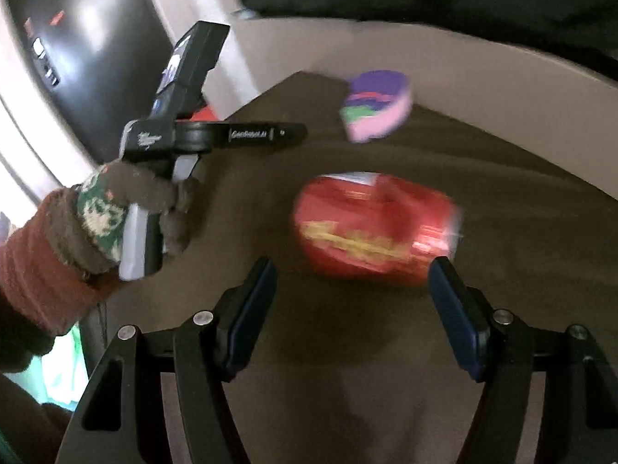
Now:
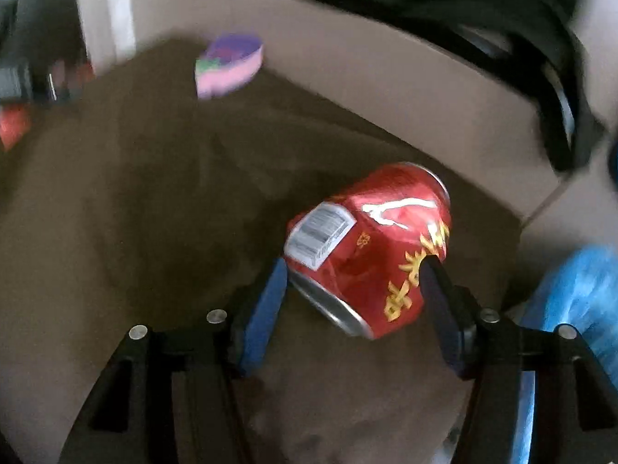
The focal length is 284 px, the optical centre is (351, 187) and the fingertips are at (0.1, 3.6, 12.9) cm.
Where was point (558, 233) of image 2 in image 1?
out of view
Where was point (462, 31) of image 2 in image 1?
[614, 54]
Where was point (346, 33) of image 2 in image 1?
[497, 64]
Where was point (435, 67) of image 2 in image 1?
[593, 95]
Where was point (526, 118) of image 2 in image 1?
out of view
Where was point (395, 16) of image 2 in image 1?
[544, 42]
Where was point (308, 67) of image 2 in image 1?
[462, 101]
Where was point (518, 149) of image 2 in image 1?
out of view
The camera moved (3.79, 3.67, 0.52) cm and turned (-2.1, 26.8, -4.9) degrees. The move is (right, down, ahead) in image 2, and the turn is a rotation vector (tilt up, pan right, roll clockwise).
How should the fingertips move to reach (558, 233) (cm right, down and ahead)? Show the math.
In image 1: out of view, so can't triangulate
Depth ≈ 23.6 cm
Right of the camera ≈ 21.6 cm
Down from the camera ≈ 4.9 cm
Offset = (right, down, depth) − fingertips = (21.6, 4.9, 23.6) − (0.1, 3.6, 12.9) = (21.5, 1.3, 10.7) cm
If I closed now, would that point be between the fingertips? no
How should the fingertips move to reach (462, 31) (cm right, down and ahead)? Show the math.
In image 1: (614, 54)
Lens distortion: noticeable, but triangulation still works here
With the camera's turn undone = (614, 54) rotated by (2.1, -26.8, 4.9) degrees = (442, 88)
Parallax in y = 88 − 31 = 57 px
Pixels from centre = 88 − 187 = -99 px
Depth = (focal length × move down − pixels from centre × move ahead) ÷ parallax = (284 × 3.67 − (-99) × 0.52) ÷ 57 = (1042.28 − (-51.48)) ÷ 57 = 1093.76 ÷ 57 = 19.2 cm
Right of the camera ≈ 8.9 cm
Down from the camera ≈ -12.7 cm
Offset = (right, down, depth) − fingertips = (8.9, -12.7, 19.2) − (0.1, 3.6, 12.9) = (8.8, -16.3, 6.3) cm
If I closed now, would that point be between the fingertips? no
